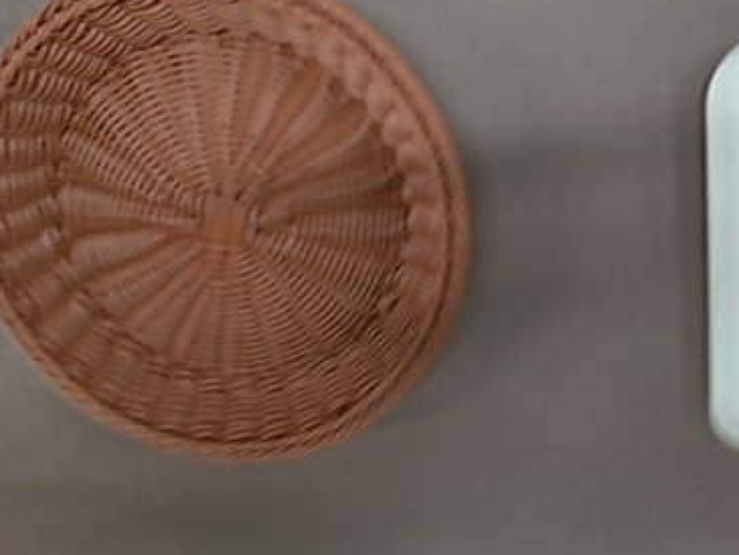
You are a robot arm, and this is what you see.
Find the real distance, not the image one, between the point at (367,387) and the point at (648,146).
8.9 inches
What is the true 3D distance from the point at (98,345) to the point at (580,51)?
13.8 inches
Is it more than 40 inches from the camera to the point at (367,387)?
no
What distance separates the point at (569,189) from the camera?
19.1 inches
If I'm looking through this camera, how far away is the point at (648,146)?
18.7 inches
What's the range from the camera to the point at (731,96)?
18.1 inches
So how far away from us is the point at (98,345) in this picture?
20.4 inches
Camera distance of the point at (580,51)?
18.2 inches
